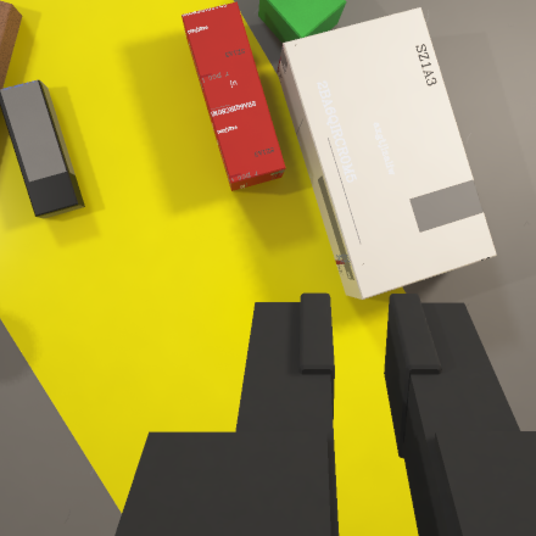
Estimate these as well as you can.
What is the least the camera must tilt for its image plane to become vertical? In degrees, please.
87
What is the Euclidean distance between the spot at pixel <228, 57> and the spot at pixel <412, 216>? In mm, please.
151
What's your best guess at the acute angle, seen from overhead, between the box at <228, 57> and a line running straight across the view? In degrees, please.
74
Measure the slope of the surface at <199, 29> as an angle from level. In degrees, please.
0
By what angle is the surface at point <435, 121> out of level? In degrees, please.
0
